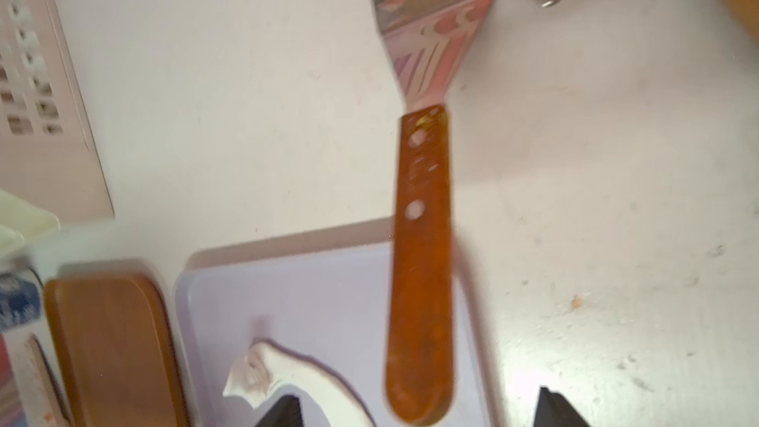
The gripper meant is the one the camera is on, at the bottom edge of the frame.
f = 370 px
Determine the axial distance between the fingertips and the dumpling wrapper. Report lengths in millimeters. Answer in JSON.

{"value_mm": 150}

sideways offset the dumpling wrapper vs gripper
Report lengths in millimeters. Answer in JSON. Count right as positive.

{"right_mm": -130}

